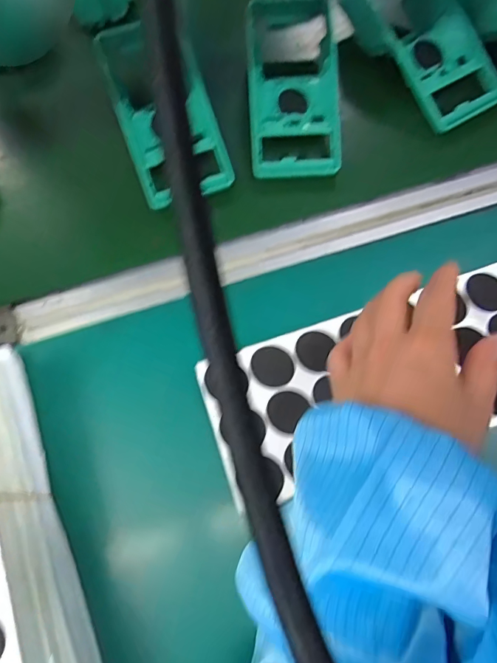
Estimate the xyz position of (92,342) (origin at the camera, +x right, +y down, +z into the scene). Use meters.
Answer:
(-0.127, 0.010, 0.346)

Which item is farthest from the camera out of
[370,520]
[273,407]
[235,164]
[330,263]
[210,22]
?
[210,22]

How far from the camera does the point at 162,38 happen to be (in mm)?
388

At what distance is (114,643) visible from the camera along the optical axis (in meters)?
0.27

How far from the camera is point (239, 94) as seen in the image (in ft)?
1.34

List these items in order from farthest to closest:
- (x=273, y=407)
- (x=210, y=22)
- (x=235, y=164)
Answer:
(x=210, y=22) > (x=235, y=164) > (x=273, y=407)

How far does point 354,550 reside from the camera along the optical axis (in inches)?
5.60

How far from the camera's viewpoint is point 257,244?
0.38 metres

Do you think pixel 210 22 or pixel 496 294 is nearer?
pixel 496 294

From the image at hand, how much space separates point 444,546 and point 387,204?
32.2 centimetres

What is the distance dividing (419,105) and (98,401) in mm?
417

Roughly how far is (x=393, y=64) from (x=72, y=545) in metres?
0.53

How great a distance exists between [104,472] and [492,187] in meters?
0.42

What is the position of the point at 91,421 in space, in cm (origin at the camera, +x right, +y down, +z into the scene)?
(-12.5, 7.3, 33.1)

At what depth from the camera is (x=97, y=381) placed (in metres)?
0.34

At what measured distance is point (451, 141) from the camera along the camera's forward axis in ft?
1.40

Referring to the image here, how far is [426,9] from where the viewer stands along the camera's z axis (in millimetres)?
463

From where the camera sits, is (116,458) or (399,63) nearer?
(116,458)

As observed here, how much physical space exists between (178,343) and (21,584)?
19.6 centimetres

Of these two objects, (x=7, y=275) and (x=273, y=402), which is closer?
(x=273, y=402)

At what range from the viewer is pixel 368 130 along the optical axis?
430 millimetres

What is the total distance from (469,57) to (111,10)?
38.5cm

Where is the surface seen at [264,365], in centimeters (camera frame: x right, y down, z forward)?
(1.3, 2.8, 32.3)
